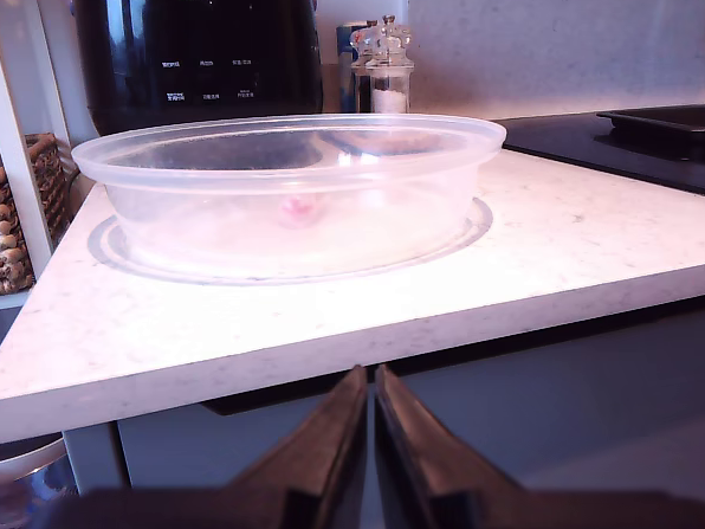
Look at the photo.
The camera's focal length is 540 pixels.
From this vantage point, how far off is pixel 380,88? about 0.663 m
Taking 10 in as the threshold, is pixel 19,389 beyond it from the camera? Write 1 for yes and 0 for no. 0
